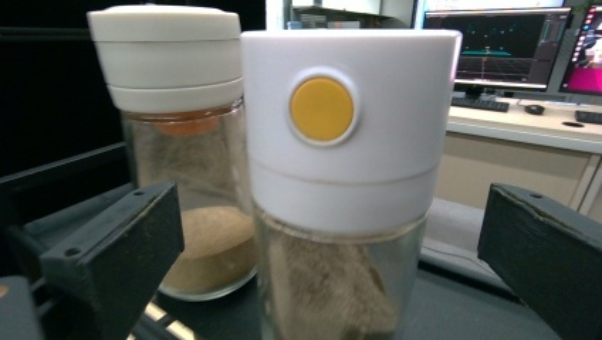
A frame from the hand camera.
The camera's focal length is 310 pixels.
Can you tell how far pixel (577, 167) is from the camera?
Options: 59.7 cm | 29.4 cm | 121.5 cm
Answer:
121.5 cm
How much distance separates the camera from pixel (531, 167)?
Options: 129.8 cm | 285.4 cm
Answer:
129.8 cm
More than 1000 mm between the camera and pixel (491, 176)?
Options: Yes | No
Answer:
Yes
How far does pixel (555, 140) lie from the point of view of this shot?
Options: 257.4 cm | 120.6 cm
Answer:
120.6 cm
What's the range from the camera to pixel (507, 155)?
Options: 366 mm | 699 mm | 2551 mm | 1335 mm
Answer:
1335 mm
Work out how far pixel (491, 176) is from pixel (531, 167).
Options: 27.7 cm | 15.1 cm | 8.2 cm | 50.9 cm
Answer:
15.1 cm
